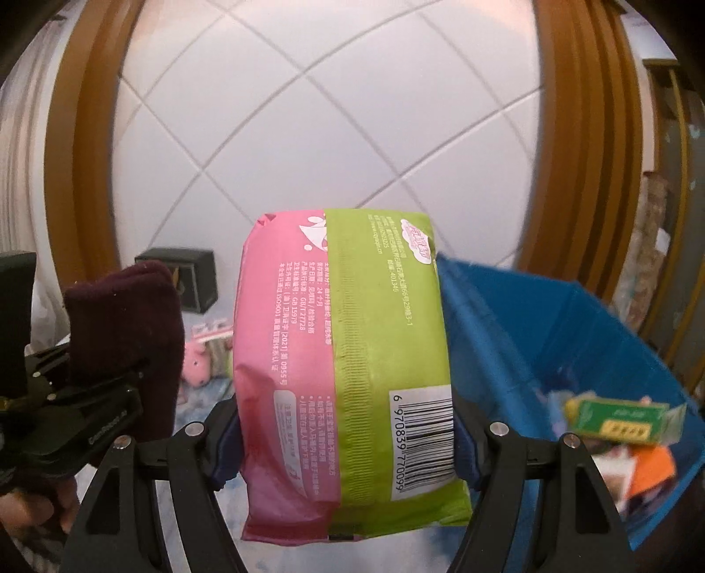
From the lens, the point at (524, 238) is about 71.8 cm away.
The z-distance from the camera to the blue bin at pixel (551, 335) is 55.5 cm.
Between the point at (365, 392) and the point at (218, 165), the one that lies farther from the camera is the point at (218, 165).
A straight line from the blue bin at pixel (551, 335) to the point at (212, 179) would be 105.3 cm long.
Of the point at (491, 385) and the point at (134, 430), the lower depth value goes to the point at (134, 430).
The point at (212, 179) lies at roughly 69.3 cm from the camera.
The scene depth at the point at (245, 111) is 60.2 cm.
